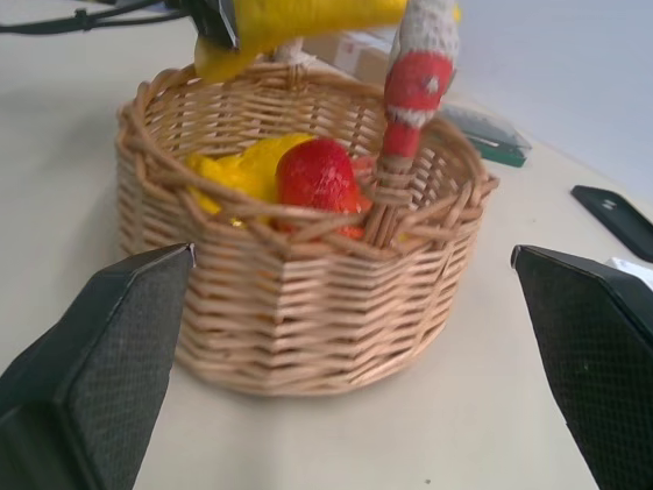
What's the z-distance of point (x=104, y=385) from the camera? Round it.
Point (x=104, y=385) sits about 6 cm away.
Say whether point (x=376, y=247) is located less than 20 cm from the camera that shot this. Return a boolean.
true
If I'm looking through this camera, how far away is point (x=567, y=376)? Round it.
Roughly 8 cm from the viewpoint.
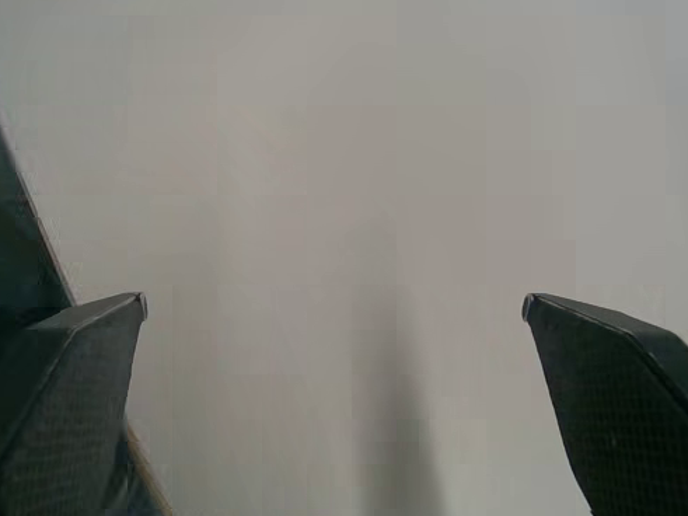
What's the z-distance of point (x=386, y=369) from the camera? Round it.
Point (x=386, y=369) sits about 15 cm away.
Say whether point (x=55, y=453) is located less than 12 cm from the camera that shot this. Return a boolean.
true
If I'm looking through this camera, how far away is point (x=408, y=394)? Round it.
Roughly 15 cm from the viewpoint.
